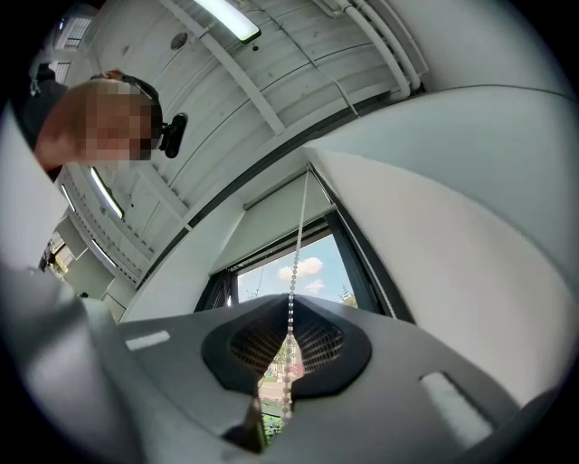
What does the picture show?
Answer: A fisheye view of a gripper around a beaded chain hanging in front of a window, with a person wearing a head-mounted device at the upper left.
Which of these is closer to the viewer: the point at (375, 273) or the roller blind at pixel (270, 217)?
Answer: The point at (375, 273)
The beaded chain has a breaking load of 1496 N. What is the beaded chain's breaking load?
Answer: 1496 N
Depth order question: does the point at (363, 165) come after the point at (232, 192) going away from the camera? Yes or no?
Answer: No
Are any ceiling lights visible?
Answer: Yes, there are.
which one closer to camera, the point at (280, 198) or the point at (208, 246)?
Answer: The point at (208, 246)
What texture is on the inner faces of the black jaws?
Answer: Fine ridges
